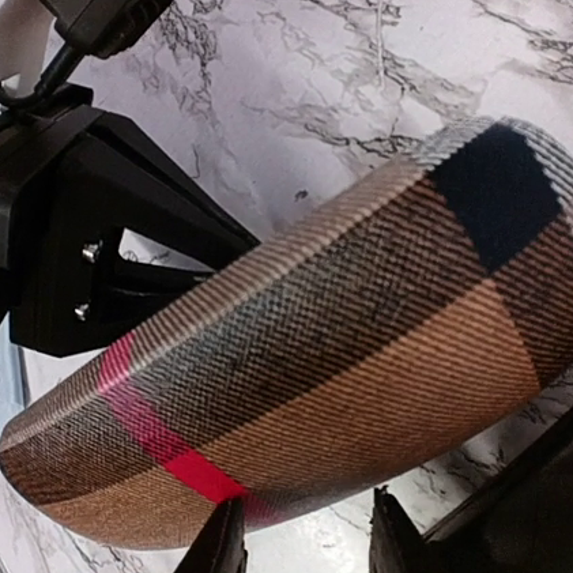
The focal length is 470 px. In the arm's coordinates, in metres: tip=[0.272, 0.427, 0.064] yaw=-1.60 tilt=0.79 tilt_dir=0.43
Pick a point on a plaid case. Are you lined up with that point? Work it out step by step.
Plaid case: at (384, 330)
Where the gripper would land if lowered straight down: (307, 520)
Error right in the picture ≈ 0.026 m
Error up in the picture ≈ 0.038 m
Picture right, in the arm's axes = (cos(yaw), sin(yaw)) = (cos(-1.60), sin(-1.60)) = (-0.029, -1.000)
Picture up, in the arm's axes = (-sin(yaw), cos(yaw)) = (1.000, -0.029)
Move = error right × picture right + error up × picture up = 0.026 × (-0.029, -1.000) + 0.038 × (1.000, -0.029) = (0.037, -0.027) m
Goal = tip + move = (0.272, 0.427) + (0.037, -0.027) = (0.309, 0.400) m
Distance to move = √(0.037² + (-0.027)²) = 0.046 m
Lined up (within 0.02 m)? 0.046 ≥ 0.02, so no
